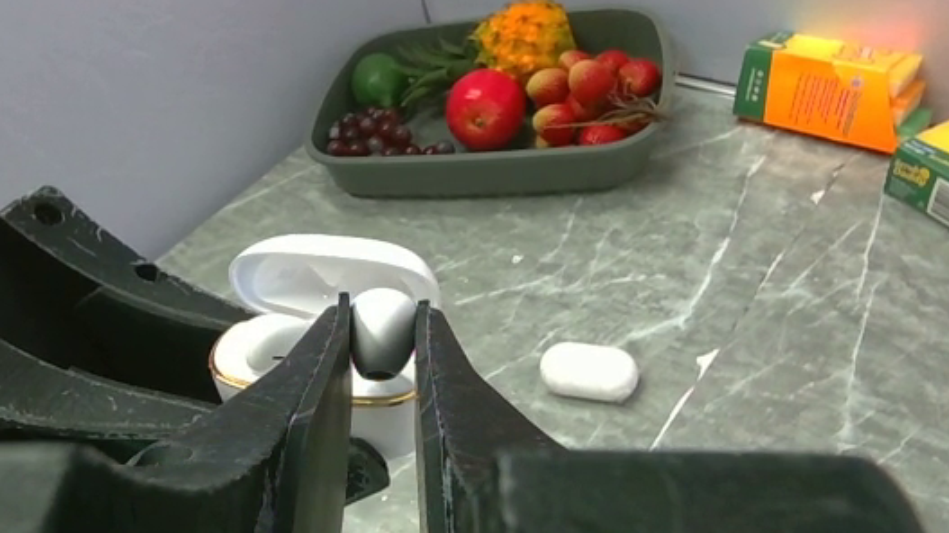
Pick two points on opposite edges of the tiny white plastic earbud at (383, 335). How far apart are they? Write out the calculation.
Physical size: about 1.9 cm
Opposite edges: (383, 289), (383, 379)
Apparent size = 379 - 289 = 90 px
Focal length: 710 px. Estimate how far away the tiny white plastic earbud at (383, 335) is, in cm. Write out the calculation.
Distance = focal length * physical size / apparent size = 710 * 1.9 / 90 = 15.0 cm
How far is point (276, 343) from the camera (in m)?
0.165
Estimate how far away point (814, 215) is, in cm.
57.0
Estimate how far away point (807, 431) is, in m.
0.446
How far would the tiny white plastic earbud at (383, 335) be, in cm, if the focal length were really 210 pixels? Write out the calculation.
Distance = focal length * physical size / apparent size = 210 * 1.9 / 90 = 4.4 cm
